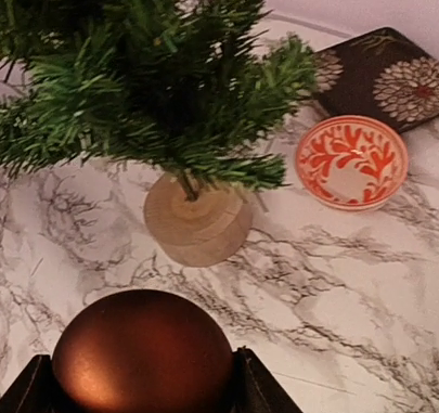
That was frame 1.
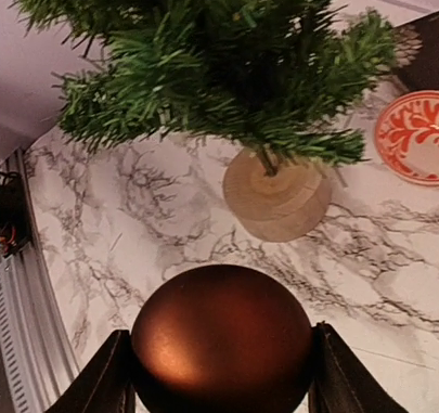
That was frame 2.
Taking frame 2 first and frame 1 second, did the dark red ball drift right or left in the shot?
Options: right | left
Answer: left
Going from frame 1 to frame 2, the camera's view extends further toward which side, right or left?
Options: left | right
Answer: left
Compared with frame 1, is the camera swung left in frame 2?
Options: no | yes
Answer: yes
